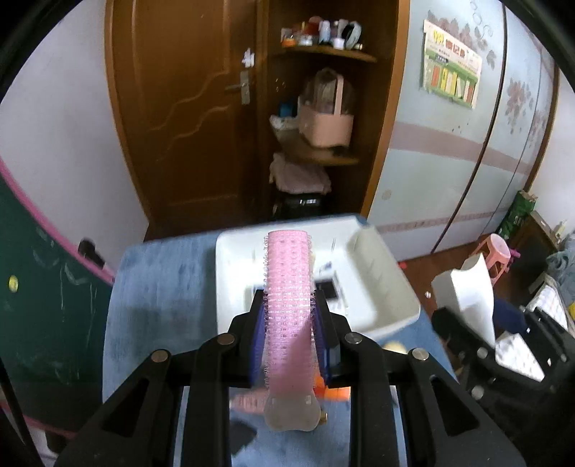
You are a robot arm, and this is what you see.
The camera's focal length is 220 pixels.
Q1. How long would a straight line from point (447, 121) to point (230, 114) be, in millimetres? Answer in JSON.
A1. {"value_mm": 1051}

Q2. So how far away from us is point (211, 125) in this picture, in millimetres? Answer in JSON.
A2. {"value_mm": 1032}

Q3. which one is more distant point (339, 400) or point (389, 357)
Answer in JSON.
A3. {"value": "point (339, 400)"}

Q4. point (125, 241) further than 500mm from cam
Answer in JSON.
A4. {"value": true}

